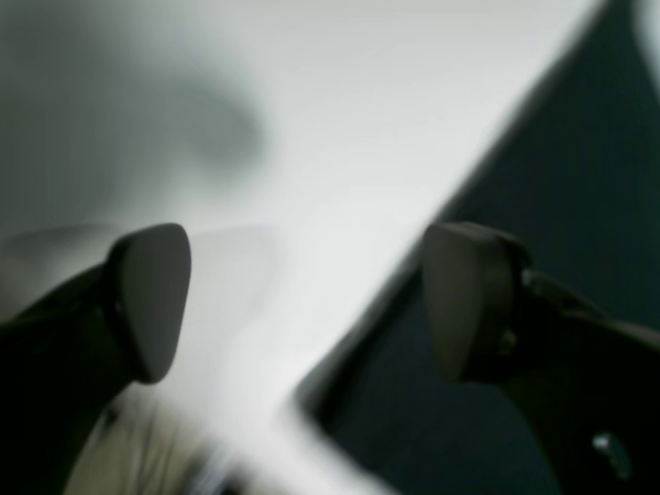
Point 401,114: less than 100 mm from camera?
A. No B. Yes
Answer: A.
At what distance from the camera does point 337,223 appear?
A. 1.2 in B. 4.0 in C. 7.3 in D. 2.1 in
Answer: C.
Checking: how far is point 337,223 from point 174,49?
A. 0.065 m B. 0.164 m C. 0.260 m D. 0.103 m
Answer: D.
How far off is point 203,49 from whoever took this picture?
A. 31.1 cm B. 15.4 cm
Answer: B.
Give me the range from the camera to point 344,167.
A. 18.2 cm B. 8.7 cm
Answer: A.
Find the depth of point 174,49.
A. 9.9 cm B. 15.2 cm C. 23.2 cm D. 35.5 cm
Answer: B.
